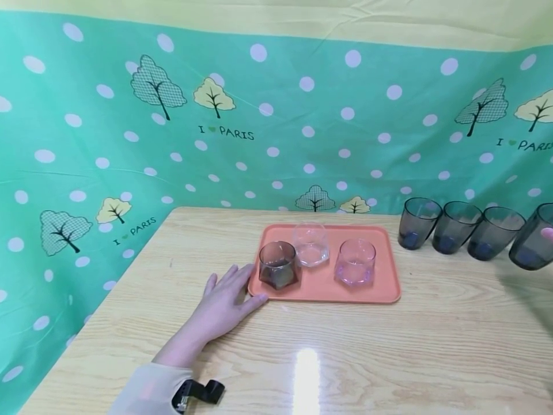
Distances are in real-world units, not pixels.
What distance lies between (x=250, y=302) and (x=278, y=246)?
5.05 inches

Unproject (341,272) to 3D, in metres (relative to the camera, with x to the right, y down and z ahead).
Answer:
(0.136, 0.150, 0.542)

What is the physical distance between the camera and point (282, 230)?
656 millimetres

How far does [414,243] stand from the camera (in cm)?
57.4

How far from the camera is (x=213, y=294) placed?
485 mm

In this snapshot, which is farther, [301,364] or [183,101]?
[183,101]

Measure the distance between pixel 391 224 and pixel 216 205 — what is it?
1.553 feet

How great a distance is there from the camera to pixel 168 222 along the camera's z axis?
0.760 metres

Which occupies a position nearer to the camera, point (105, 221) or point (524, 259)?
point (524, 259)

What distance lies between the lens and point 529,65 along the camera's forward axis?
412mm

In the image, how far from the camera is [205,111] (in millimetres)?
547

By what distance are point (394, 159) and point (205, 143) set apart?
412 mm

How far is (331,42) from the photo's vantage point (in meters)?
0.428

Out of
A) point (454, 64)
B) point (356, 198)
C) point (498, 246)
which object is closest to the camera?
point (454, 64)

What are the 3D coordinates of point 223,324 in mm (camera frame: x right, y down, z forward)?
(-84, 212, 455)

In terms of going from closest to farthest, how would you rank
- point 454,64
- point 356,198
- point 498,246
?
1. point 454,64
2. point 498,246
3. point 356,198

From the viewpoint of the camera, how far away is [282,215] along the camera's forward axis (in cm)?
72.6

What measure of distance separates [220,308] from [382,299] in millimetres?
299

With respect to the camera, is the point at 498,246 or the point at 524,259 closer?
the point at 524,259

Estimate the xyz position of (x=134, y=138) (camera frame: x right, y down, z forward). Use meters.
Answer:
(-0.306, -0.168, 0.640)

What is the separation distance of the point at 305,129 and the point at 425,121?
0.770 ft

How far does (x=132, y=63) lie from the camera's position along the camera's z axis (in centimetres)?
51.5

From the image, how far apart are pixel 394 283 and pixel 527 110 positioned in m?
0.453
